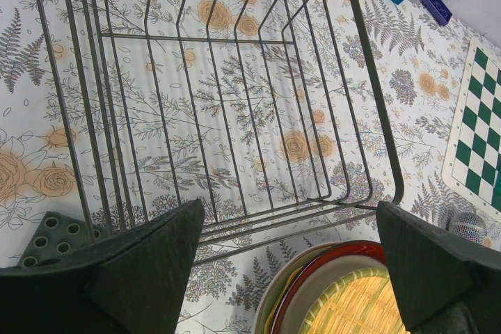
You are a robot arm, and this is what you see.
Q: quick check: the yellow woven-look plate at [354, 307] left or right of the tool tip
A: Right.
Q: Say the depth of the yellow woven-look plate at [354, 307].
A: 29.1cm.
